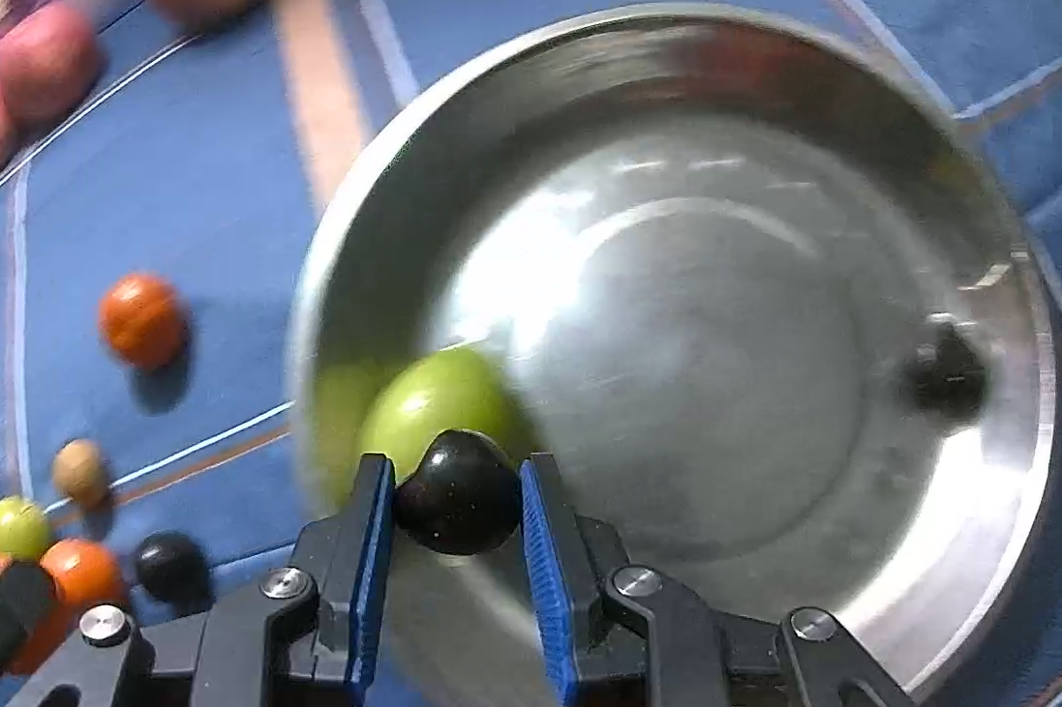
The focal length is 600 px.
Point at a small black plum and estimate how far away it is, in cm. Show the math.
Pixel: (458, 504)
Edge pixels: (428, 548), (500, 449)
Apparent span = √((500 - 428)² + (548 - 449)²) = 122 px
Physical span ≈ 2.5 cm
Depth = focal length × physical span / apparent span = 600 × 2.5 / 122 = 12.3 cm
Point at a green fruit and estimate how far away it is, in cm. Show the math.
Pixel: (442, 404)
Edge pixels: (362, 425), (517, 400)
Apparent span = √((517 - 362)² + (425 - 400)²) = 157 px
Physical span ≈ 4.3 cm
Depth = focal length × physical span / apparent span = 600 × 4.3 / 157 = 16.4 cm
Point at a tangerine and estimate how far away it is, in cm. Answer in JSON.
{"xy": [83, 573], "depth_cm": 17.7}
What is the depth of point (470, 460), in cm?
11.5
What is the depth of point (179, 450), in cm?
20.8
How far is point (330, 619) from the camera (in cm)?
7.4
